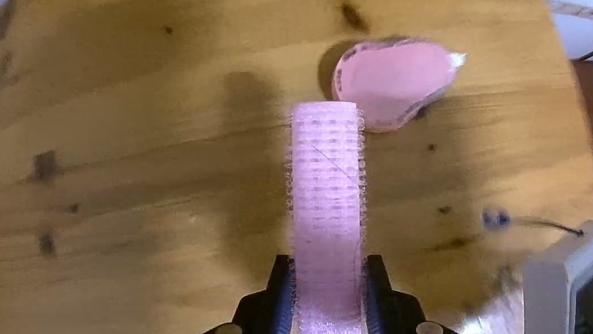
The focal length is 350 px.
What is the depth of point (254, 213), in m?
0.185
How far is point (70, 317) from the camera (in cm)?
16.7
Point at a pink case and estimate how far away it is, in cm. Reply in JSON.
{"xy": [388, 83], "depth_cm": 18.1}
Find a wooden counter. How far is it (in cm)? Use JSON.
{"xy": [101, 139], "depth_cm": 17.8}
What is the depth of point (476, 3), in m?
0.210
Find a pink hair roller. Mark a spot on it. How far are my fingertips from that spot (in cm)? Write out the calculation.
Where the fingertips would meet: at (326, 268), depth ≈ 13.1 cm
Pink hair roller: at (327, 196), depth ≈ 11.5 cm
Ahead = object depth - fingertip depth = 11.5 - 13.1 = -1.6 cm
Right of the fingertips ≈ 0.1 cm
Down from the fingertips ≈ -2.9 cm
Distance = sqrt(ahead^2 + right^2 + down^2) = sqrt((-1.6)^2 + 0.1^2 + (-2.9)^2) = 3.3 cm
